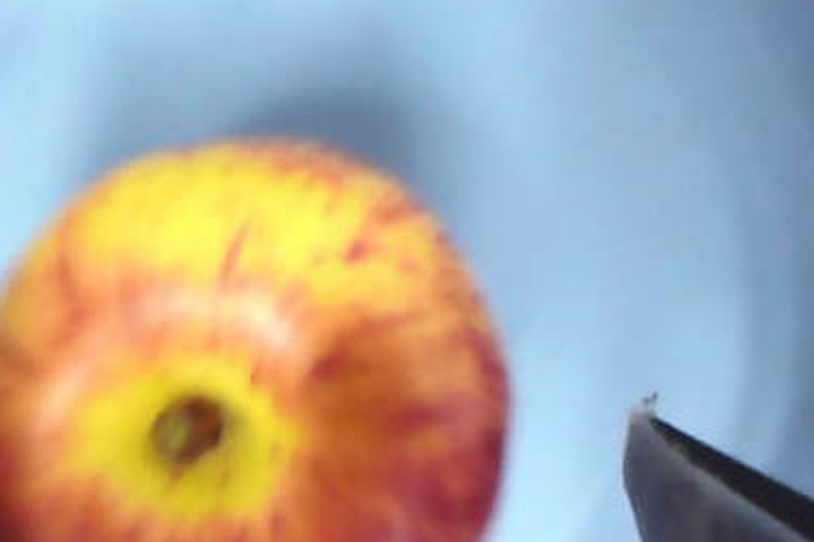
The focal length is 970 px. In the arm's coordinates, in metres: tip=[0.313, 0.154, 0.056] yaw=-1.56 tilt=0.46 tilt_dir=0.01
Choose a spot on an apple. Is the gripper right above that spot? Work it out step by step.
Apple: pixel (234, 415)
Where the gripper would land: (301, 437)
Error right in the picture ~ -0.007 m
Error up in the picture ~ 0.005 m
Picture right, in the arm's axes = (cos(yaw), sin(yaw)) = (cos(-1.56), sin(-1.56)) = (0.011, -1.000)
Picture up, in the arm's axes = (-sin(yaw), cos(yaw)) = (1.000, 0.011)
Move = error right * picture right + error up * picture up = -0.007 * (0.011, -1.000) + 0.005 * (1.000, 0.011) = (0.005, 0.007) m
New position = tip + move = (0.313, 0.154) + (0.005, 0.007) = (0.318, 0.161) m
Distance to move = sqrt(0.005**2 + 0.007**2) = 0.009 m
Lined up (within 0.02 m)? 0.009 < 0.02, so yes
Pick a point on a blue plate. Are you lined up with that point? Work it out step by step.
Blue plate: pixel (631, 16)
Where the gripper would land: (301, 437)
Error right in the picture ~ 0.058 m
Error up in the picture ~ 0.072 m
Picture right, in the arm's axes = (cos(yaw), sin(yaw)) = (cos(-1.56), sin(-1.56)) = (0.011, -1.000)
Picture up, in the arm's axes = (-sin(yaw), cos(yaw)) = (1.000, 0.011)
Move = error right * picture right + error up * picture up = 0.058 * (0.011, -1.000) + 0.072 * (1.000, 0.011) = (0.073, -0.057) m
New position = tip + move = (0.313, 0.154) + (0.073, -0.057) = (0.386, 0.097) m
Distance to move = sqrt(0.073**2 + (-0.057)**2) = 0.093 m
Lined up (within 0.02 m)? 0.093 >= 0.02, so no
